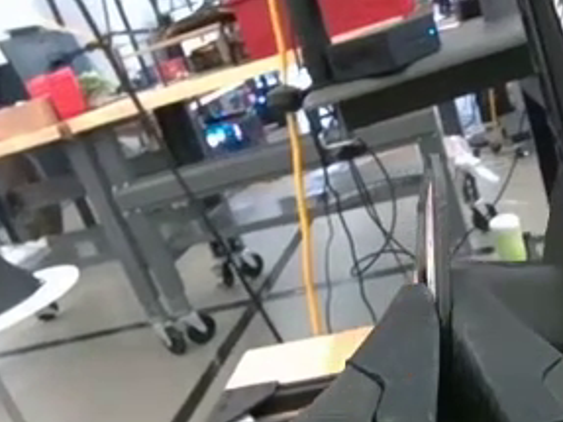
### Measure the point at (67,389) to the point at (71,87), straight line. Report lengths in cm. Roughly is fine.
117

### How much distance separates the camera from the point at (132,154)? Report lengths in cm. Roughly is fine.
254

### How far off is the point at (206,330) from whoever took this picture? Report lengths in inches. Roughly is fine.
102

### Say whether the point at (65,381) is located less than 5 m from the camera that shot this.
yes

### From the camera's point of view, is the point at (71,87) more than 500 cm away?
no

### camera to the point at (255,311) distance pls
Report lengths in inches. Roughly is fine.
105

